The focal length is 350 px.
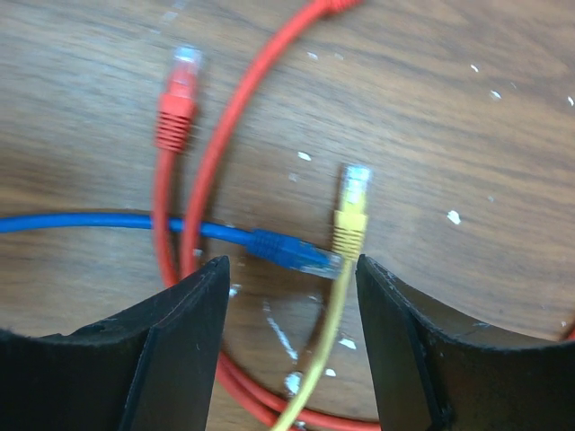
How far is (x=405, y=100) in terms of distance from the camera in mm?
164

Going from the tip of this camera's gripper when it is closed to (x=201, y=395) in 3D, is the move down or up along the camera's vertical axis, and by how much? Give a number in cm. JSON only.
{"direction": "down", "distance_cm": 3.4}

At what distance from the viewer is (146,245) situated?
0.162 m

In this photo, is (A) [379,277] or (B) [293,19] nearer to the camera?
(A) [379,277]

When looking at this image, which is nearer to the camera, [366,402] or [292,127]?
[292,127]

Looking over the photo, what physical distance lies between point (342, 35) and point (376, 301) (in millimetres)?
117

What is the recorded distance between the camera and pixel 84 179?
15.4 cm

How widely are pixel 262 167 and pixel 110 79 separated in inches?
2.92

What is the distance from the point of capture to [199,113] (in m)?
0.155

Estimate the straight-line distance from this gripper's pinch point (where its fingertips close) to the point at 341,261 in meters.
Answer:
0.026

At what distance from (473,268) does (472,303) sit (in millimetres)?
19

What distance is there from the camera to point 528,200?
0.180m

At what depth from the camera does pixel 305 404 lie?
185mm

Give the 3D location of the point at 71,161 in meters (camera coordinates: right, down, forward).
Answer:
(-0.097, -0.026, 0.153)

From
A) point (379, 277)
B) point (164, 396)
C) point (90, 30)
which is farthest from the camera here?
point (90, 30)

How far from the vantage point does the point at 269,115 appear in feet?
0.520

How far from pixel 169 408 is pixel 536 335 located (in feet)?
0.658

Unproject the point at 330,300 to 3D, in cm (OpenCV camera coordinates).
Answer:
(1.7, 3.9, 17.4)

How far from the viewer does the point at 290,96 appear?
0.519 ft

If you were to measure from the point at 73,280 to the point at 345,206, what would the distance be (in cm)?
13.0

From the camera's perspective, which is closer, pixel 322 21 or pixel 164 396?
pixel 164 396

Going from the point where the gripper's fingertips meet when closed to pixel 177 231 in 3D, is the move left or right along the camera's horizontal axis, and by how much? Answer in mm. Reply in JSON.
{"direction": "left", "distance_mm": 51}

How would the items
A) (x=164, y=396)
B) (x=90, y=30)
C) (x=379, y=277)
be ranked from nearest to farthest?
(x=164, y=396), (x=379, y=277), (x=90, y=30)

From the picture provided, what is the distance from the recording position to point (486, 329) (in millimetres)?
73

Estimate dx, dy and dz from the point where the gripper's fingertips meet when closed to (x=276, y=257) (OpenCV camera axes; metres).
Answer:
(-0.007, -0.002, 0.009)

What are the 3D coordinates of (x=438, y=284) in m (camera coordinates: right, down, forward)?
(0.075, 0.033, 0.182)

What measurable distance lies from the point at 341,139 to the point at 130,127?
0.308 ft
